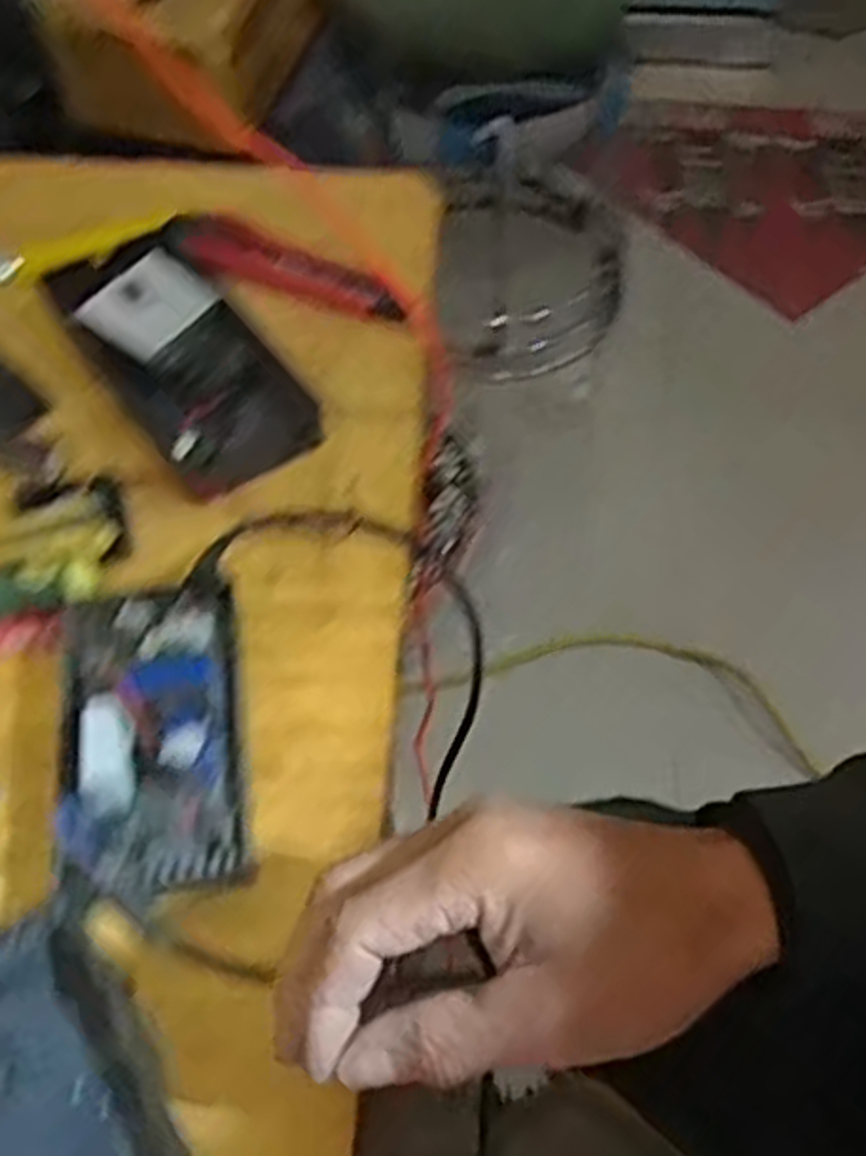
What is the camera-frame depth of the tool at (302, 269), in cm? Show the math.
Opposite edges: (169, 231), (393, 296)
True span across the view ≈ 13.0 cm
Span in the image = √((393 - 169)² + (296 - 231)²) = 233 px
Focal length ≈ 1120 px
Depth = focal length × true span / span in the image = 1120 × 13.0 / 233 = 62.5 cm
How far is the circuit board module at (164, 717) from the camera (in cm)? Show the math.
Opposite edges: (122, 595), (144, 906)
True span across the view ≈ 12.4 cm
Span in the image = √((144 - 122)² + (906 - 595)²) = 312 px
Depth = focal length × true span / span in the image = 1120 × 12.4 / 312 = 44.5 cm
